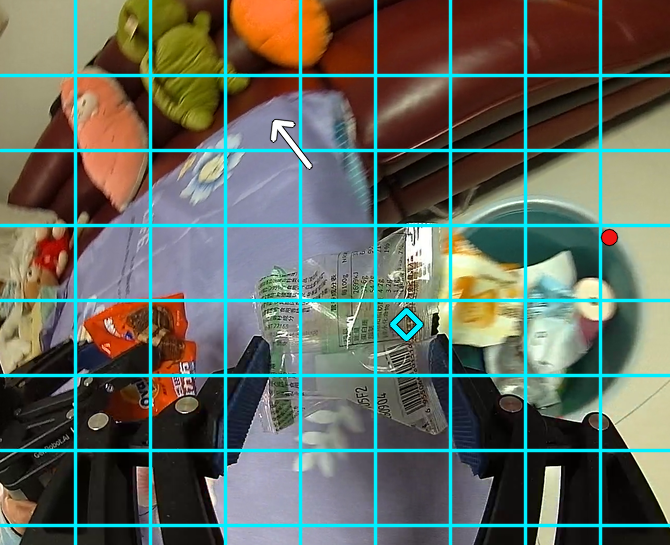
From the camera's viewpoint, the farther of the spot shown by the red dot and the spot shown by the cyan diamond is the spot shown by the red dot.
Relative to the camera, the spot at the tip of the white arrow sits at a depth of 45.4 centimetres.
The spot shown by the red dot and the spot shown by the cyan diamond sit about 26.5 centimetres from each other.
